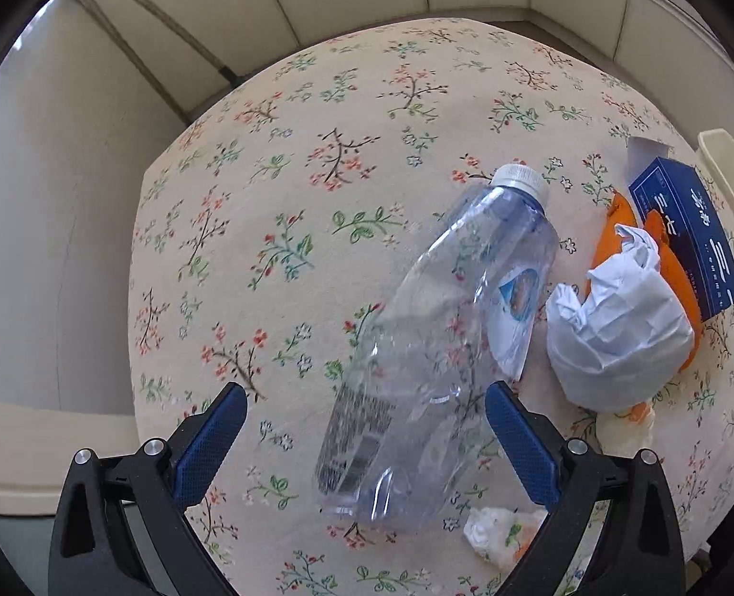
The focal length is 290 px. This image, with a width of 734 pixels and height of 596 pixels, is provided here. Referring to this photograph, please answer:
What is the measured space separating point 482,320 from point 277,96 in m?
0.265

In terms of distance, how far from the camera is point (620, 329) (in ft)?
0.211

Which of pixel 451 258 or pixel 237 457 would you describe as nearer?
pixel 451 258

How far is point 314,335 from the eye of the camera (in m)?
0.165

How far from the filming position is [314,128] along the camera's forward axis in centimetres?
20.1

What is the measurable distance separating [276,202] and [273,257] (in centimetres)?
4.2

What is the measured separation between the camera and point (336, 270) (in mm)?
172

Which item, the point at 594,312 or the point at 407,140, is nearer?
the point at 594,312

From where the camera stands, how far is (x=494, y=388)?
0.331 feet

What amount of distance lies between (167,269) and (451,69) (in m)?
0.304

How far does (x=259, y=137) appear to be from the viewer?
0.710 ft

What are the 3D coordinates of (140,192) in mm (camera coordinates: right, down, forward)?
(-445, -211, 424)

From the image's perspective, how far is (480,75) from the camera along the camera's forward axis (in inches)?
7.47

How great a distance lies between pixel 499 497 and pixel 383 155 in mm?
221

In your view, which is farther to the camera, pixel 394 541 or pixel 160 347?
pixel 160 347

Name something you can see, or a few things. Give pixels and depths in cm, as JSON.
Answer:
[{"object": "paper ball", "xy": [616, 327], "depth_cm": 6.5}, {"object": "bottle", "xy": [430, 336], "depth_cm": 11.1}, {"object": "tabletop", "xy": [320, 112], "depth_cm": 20.5}]

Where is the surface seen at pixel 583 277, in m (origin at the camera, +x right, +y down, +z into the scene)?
(0.126, -0.013, 0.138)

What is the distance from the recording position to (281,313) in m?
0.173
